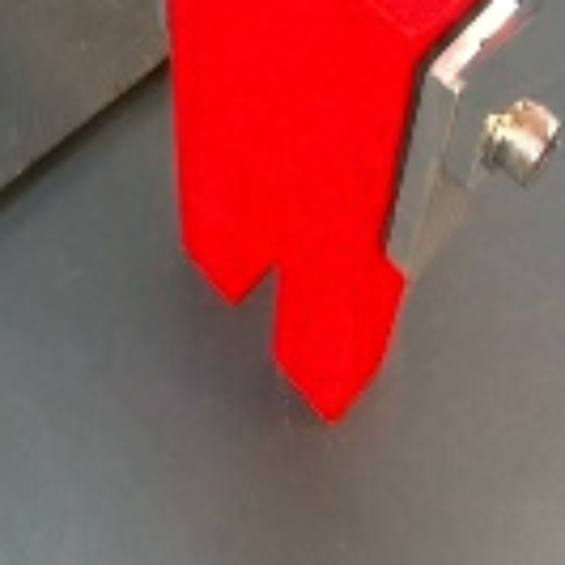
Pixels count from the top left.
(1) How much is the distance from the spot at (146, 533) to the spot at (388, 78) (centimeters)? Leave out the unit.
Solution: 10.5
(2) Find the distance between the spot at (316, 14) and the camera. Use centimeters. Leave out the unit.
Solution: 11.9
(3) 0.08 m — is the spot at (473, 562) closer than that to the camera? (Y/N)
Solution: N
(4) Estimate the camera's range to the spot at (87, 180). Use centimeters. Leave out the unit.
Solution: 21.2
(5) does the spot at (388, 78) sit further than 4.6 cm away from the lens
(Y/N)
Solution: Y
